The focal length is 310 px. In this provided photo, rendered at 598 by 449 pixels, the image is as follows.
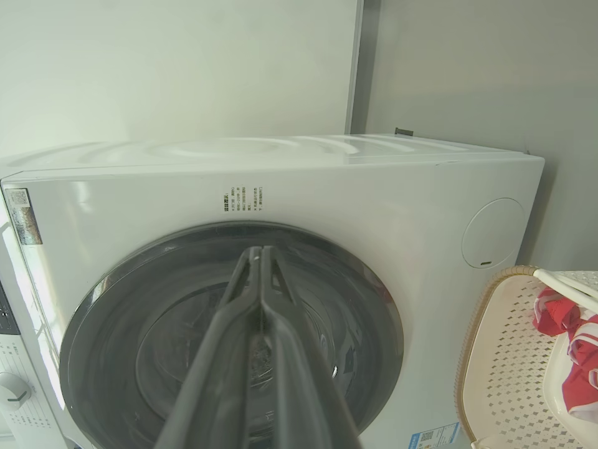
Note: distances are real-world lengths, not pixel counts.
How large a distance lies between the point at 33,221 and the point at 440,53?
831 millimetres

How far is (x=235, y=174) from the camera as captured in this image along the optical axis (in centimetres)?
37.6

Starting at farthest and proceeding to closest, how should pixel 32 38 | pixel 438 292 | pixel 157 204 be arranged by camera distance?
pixel 32 38 → pixel 438 292 → pixel 157 204

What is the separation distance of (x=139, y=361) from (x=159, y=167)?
29.1 centimetres

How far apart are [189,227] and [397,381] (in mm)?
450

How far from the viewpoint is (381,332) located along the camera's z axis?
1.514 feet

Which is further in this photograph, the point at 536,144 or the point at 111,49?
the point at 111,49

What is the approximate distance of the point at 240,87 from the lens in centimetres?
98.1

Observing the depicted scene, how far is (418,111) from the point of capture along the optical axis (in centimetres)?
82.2

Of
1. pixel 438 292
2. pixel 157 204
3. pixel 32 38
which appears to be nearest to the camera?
pixel 157 204

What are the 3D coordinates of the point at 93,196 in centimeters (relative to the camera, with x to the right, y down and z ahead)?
(-24.2, -3.4, 34.3)

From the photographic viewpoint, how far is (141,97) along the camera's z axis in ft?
3.022

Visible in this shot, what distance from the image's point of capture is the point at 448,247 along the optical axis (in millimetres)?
481

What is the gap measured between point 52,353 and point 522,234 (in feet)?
2.467

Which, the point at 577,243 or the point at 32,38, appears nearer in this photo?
the point at 577,243

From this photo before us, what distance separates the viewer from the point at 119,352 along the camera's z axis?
1.314 feet

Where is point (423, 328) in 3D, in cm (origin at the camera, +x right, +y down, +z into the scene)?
(20.8, 17.5, 51.7)

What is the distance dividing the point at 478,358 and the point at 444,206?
23.3cm

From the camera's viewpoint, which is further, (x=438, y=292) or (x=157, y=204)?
(x=438, y=292)

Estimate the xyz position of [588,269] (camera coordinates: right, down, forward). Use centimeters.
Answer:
(39.6, 6.1, 43.1)

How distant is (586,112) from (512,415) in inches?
17.67

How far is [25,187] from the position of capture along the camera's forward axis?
323mm

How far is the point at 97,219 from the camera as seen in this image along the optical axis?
0.350 m
